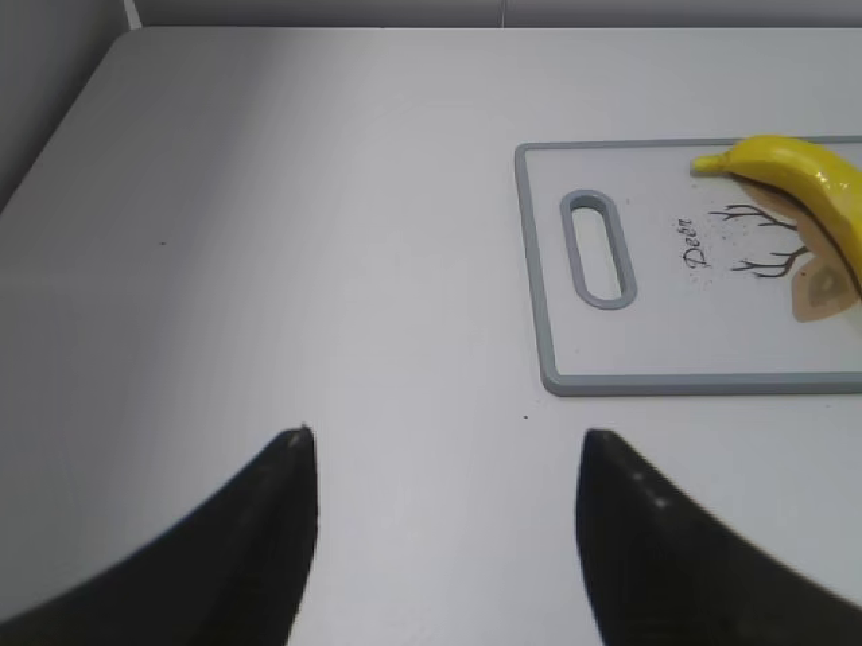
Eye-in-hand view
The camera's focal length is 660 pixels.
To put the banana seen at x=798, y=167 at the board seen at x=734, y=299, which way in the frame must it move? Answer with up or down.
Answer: down
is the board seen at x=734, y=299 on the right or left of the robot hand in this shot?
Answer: right
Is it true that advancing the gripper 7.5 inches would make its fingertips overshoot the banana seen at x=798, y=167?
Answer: No
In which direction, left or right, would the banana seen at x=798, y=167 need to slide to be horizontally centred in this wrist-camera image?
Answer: left
